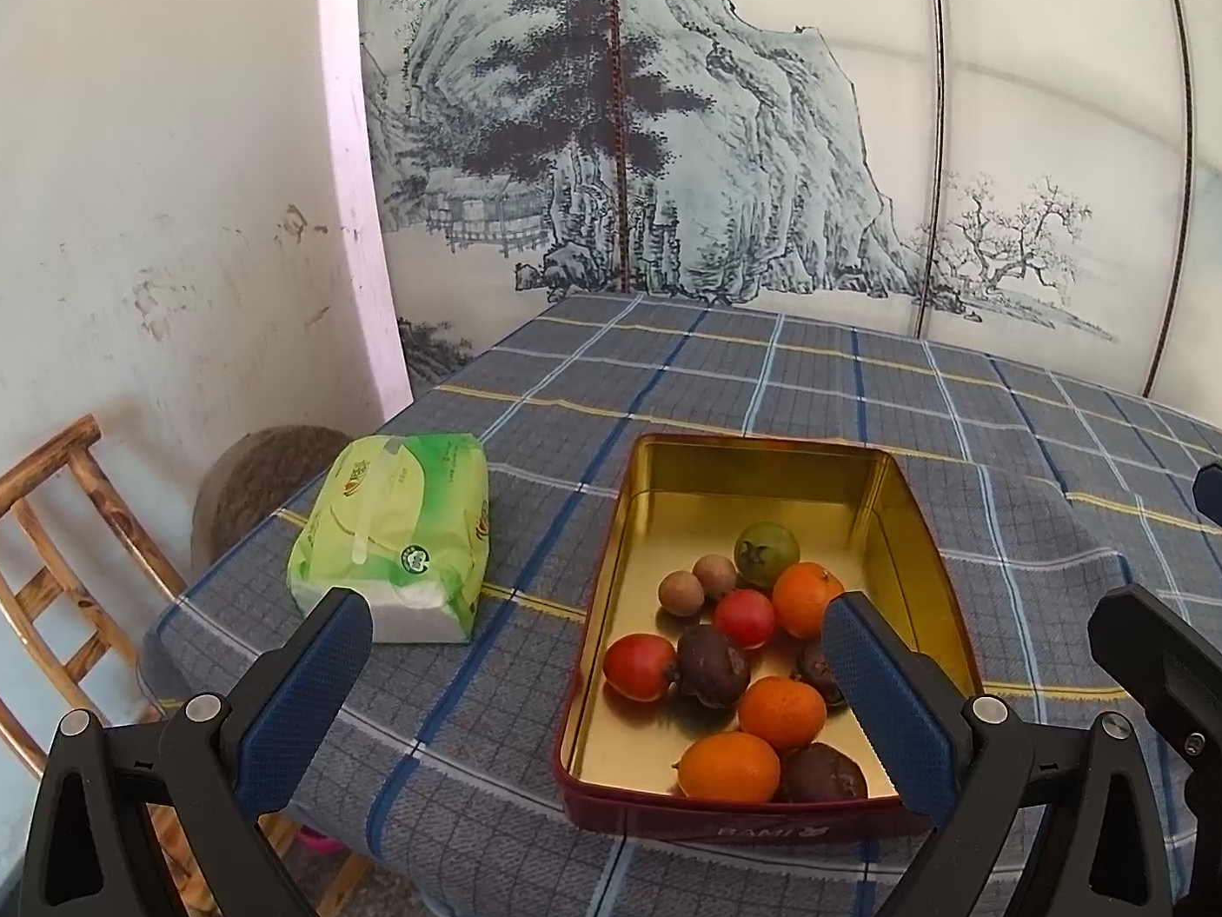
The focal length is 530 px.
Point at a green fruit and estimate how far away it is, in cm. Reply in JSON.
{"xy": [765, 550], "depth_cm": 27.7}
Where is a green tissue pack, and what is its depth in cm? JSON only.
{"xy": [394, 535], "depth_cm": 26.1}
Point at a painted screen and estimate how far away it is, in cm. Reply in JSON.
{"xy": [767, 152], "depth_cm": 68.2}
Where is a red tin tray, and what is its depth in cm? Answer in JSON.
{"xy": [754, 456], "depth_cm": 34.2}
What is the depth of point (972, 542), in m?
0.305
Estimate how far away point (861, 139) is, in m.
0.625
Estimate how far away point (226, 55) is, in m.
0.562
